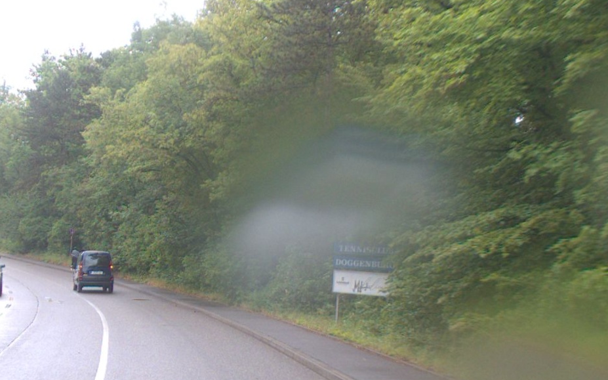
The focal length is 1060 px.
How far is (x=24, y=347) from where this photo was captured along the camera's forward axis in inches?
768

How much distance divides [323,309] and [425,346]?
32.6 ft

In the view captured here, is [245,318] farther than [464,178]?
Yes

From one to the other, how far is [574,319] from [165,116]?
30.2 m

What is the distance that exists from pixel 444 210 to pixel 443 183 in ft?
11.7

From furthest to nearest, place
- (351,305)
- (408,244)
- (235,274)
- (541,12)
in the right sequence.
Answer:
(235,274) → (351,305) → (408,244) → (541,12)

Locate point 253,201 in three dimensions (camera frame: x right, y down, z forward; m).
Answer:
(-1.98, 0.42, 41.52)

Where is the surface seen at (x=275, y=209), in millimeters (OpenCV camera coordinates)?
(-932, 597, 33782)

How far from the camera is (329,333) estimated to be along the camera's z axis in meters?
22.6

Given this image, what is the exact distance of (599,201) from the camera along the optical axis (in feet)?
43.1

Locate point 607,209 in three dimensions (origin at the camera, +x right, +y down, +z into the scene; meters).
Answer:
(3.60, 0.23, 12.95)

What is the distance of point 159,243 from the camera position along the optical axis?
164 ft

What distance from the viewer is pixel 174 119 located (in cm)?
4182

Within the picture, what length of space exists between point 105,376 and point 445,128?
26.9ft

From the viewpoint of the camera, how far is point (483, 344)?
1629 centimetres

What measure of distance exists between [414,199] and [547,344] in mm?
6156

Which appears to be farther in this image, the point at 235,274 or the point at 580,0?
the point at 235,274

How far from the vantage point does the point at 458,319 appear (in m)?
15.0

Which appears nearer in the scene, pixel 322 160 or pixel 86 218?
pixel 322 160

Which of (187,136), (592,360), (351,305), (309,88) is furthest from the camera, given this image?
(187,136)

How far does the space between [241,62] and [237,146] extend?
4673 mm

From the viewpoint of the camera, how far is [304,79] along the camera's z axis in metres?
34.7

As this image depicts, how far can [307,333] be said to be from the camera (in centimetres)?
2309
